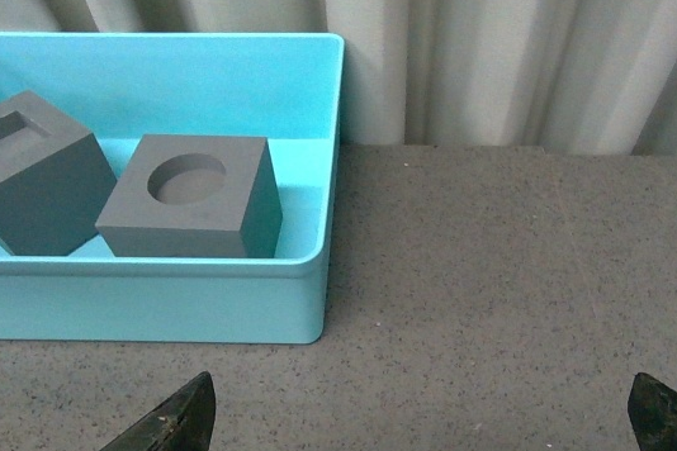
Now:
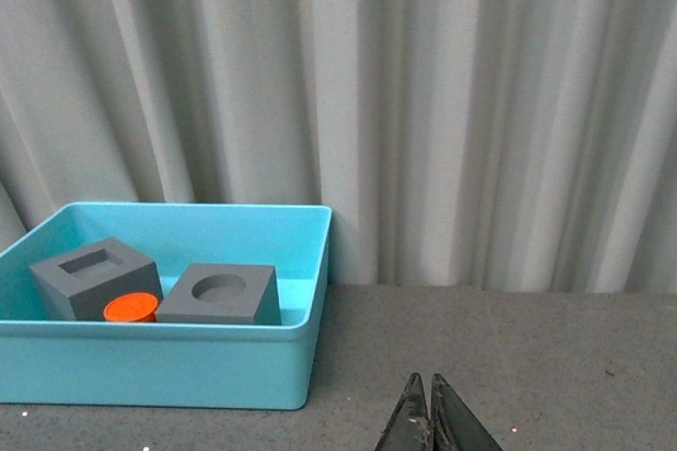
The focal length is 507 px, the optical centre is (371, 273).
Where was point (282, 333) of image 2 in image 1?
[285, 269]
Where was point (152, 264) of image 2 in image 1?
[89, 136]
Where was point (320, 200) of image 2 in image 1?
[324, 21]
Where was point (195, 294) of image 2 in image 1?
[153, 189]
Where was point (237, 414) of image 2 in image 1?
[233, 351]
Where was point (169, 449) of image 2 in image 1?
[148, 404]
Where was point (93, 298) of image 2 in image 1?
[8, 195]
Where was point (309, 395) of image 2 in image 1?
[327, 321]
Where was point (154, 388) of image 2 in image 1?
[116, 325]
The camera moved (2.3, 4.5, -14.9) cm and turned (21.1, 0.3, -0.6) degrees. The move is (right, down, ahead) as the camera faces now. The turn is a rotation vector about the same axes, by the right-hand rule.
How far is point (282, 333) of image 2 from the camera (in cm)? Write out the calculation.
Match in image 1: (285, 269)
Lens distortion: small
With the camera's turn undone = (285, 269) rotated by (-21.1, -0.3, 0.6) degrees = (275, 463)
Disparity in y = 463 - 333 = 130 px
Pixels from centre = 463 - 273 = 190 px
Depth = (focal length * move down - pixels from centre * move ahead) / disparity = (507 * 4.5 - 190 * (-14.9)) / 130 = (2281.5 - (-2831)) / 130 = 5112.5 / 130 = 39.3 cm
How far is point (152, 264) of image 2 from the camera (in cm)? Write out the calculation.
Match in image 1: (89, 136)
Lens distortion: small
With the camera's turn undone = (89, 136) rotated by (-21.1, -0.3, 0.6) degrees = (95, 323)
Disparity in y = 323 - 264 = 59 px
Pixels from centre = 323 - 273 = 50 px
Depth = (focal length * move down - pixels from centre * move ahead) / disparity = (507 * 4.5 - 50 * (-14.9)) / 59 = (2281.5 - (-745)) / 59 = 3026.5 / 59 = 51.3 cm
